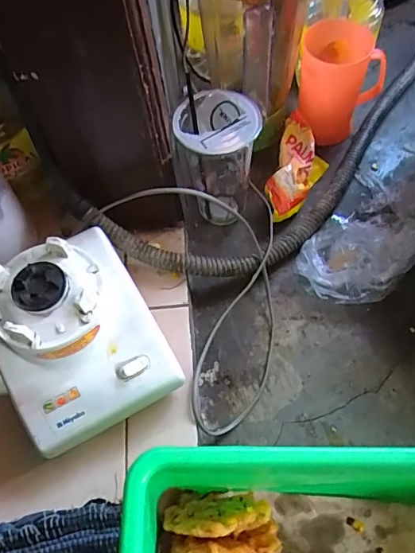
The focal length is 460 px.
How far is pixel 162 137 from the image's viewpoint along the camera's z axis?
1.482 ft

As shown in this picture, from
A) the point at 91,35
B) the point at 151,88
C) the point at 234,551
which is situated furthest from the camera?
the point at 91,35

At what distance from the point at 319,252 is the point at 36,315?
0.338m

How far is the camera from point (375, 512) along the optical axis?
1.371 feet

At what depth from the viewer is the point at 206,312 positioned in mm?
547

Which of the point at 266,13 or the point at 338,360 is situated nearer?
the point at 266,13

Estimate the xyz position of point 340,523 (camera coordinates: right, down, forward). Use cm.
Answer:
(12.4, 22.9, 41.4)

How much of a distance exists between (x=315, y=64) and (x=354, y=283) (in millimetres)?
265

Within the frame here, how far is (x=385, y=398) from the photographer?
1.616ft

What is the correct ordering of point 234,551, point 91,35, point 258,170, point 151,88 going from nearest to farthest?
1. point 234,551
2. point 151,88
3. point 91,35
4. point 258,170

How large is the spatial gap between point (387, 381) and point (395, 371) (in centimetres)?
1.6

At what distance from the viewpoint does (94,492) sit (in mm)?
436

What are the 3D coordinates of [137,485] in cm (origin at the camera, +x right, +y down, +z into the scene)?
(-4.9, 14.5, 31.4)

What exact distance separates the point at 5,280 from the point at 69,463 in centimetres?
18.9

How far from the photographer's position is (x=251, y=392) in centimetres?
50.1

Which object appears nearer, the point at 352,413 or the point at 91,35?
the point at 352,413

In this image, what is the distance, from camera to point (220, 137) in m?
0.476

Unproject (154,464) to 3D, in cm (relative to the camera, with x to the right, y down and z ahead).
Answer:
(-3.8, 13.4, 32.4)

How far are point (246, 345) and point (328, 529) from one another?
7.99 inches

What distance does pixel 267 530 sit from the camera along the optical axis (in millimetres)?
368

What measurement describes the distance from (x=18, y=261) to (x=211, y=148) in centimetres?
21.6

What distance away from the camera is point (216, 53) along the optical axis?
63.0cm
